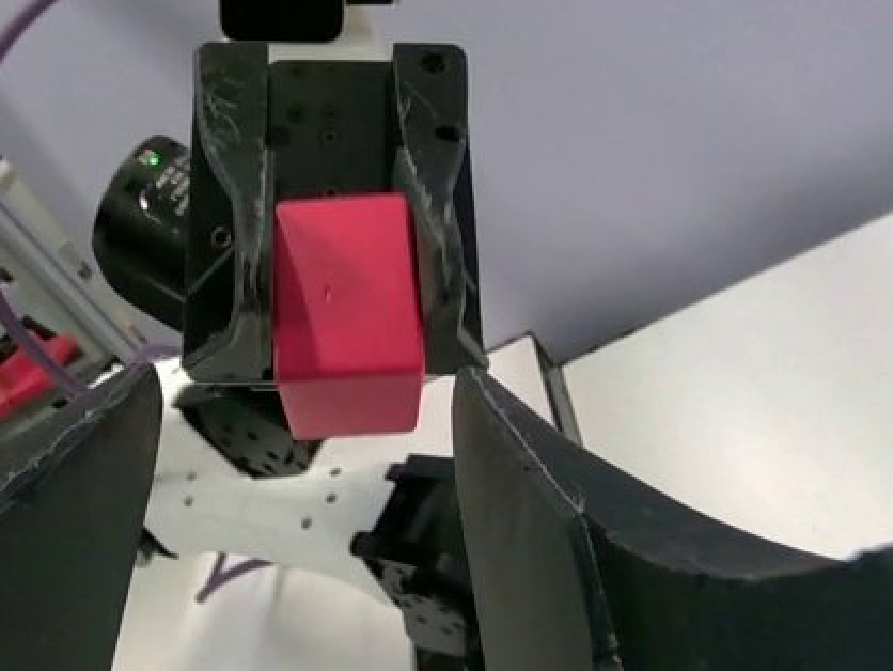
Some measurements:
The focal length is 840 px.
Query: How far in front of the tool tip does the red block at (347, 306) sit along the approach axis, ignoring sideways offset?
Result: 0.025 metres.
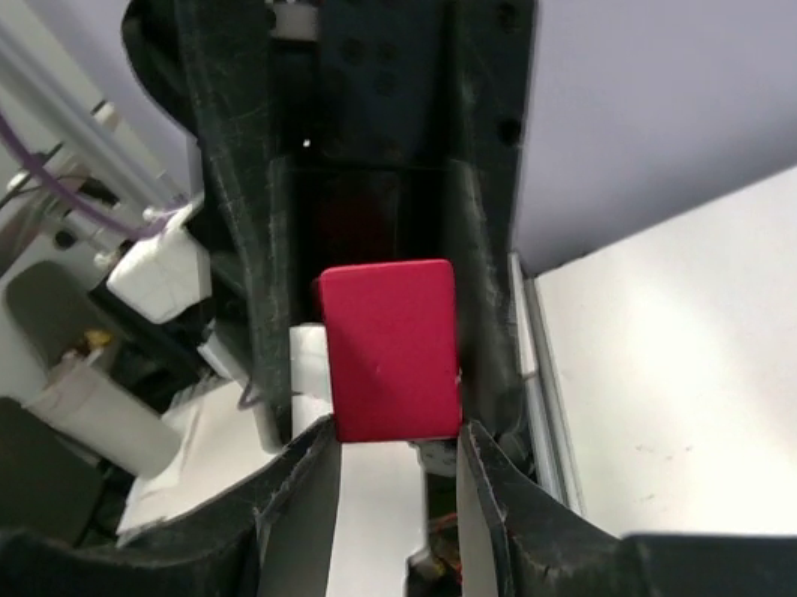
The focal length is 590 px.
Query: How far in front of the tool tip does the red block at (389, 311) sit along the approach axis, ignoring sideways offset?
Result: 0.008 metres.
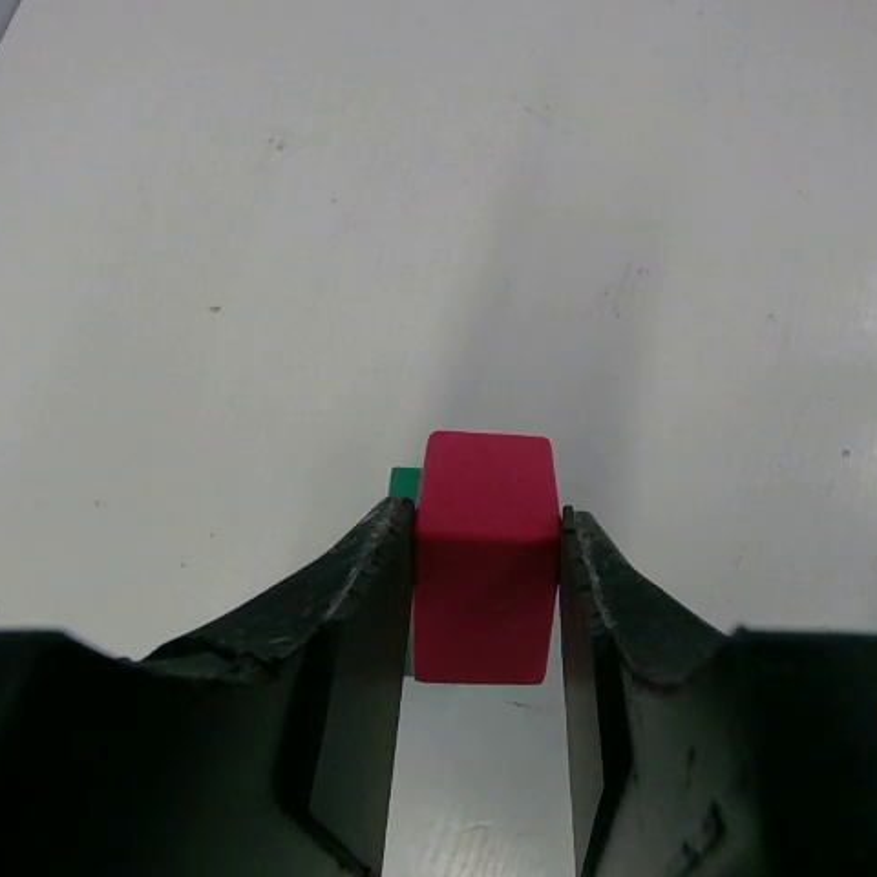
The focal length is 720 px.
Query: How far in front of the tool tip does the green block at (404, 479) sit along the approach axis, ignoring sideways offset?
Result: 0.046 metres.
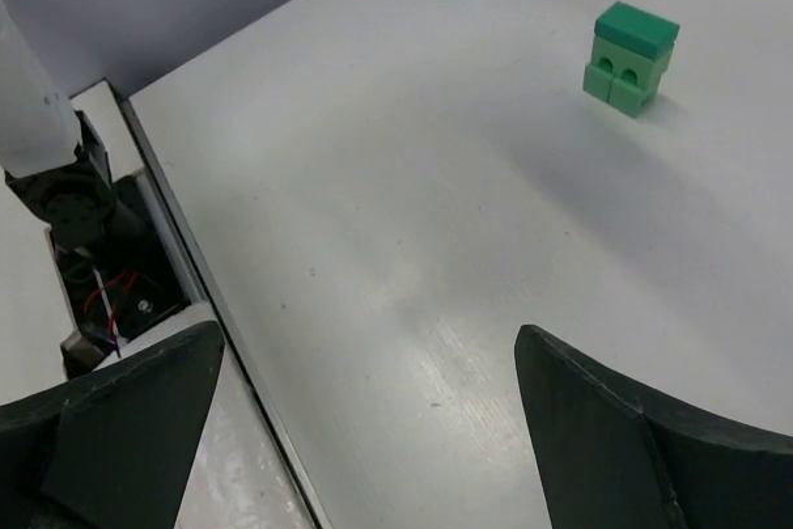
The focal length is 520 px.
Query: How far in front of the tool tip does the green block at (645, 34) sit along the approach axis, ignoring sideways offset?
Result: 0.332 metres.
